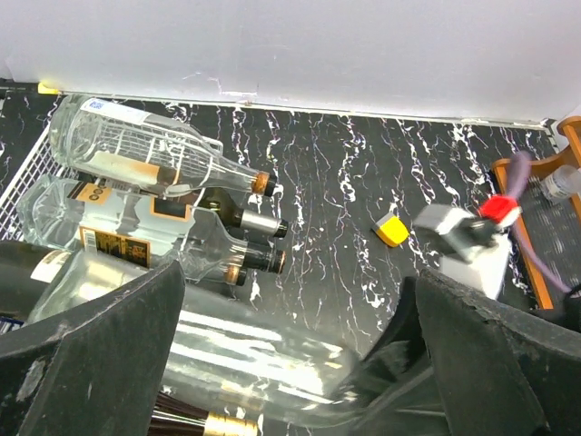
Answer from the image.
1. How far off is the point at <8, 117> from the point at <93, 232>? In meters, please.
0.381 m.
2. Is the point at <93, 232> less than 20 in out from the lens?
Yes.
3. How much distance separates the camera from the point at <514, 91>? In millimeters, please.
830 mm.
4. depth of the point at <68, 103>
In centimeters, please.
44.3 cm.
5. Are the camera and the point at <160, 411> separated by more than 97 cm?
No.
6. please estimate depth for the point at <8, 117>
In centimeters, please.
63.5 cm.
